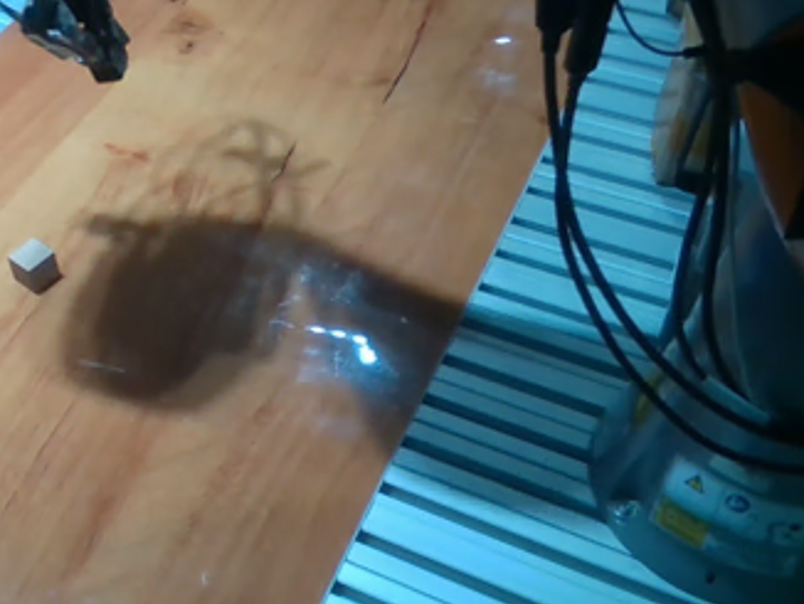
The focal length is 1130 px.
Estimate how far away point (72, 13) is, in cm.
79.6
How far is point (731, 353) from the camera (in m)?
0.676
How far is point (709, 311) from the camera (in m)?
0.692
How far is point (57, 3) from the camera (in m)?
0.779
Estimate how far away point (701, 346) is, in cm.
69.1
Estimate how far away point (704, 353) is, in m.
0.689
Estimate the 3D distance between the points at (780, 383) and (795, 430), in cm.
2.8
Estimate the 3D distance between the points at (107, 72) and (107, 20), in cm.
3.8
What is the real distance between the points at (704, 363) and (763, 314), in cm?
4.5
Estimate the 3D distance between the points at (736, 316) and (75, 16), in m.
0.478
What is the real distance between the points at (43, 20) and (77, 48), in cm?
4.3
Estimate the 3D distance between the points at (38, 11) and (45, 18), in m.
0.009
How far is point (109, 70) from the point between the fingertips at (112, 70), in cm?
2.2
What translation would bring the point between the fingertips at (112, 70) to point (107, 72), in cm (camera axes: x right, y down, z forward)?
-0.1, 0.6, -2.3
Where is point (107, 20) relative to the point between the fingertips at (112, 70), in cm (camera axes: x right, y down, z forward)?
-0.1, -3.2, -2.1
